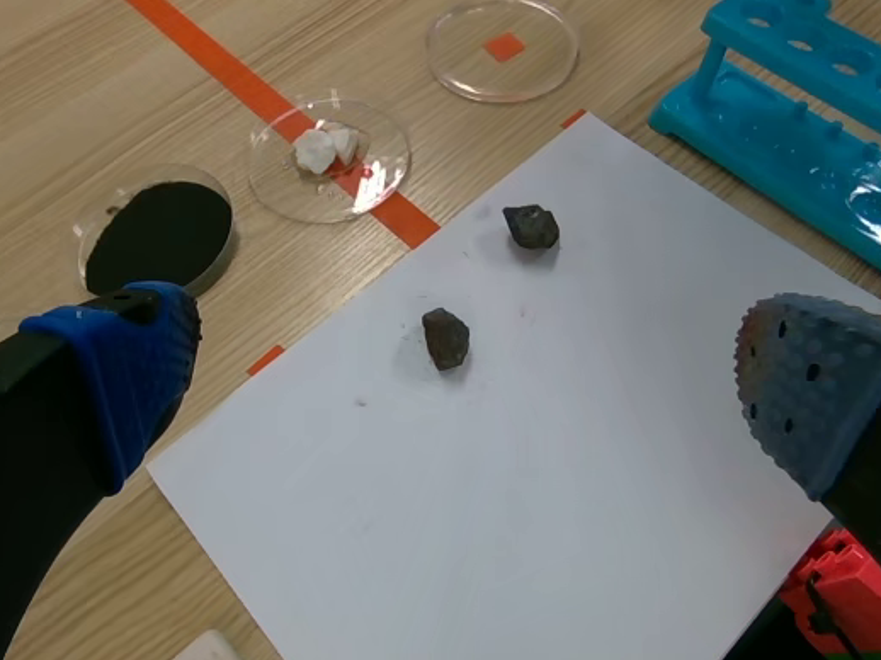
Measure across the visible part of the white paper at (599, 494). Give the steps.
Physical span ≈ 25.1 cm
Endpoints: (408, 255), (725, 651)
Span in pixels = √((725 - 408)² + (651 - 255)²) = 507 px
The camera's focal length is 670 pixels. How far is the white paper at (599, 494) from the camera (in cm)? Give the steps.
Distance = focal length · physical span / span in pixels = 670 · 25.1 / 507 = 33.2 cm
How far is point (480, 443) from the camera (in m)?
0.34
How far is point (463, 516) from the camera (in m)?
0.32
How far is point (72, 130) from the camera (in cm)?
46.9
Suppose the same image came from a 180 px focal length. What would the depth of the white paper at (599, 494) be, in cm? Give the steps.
Distance = focal length · physical span / span in pixels = 180 · 25.1 / 507 = 8.9 cm
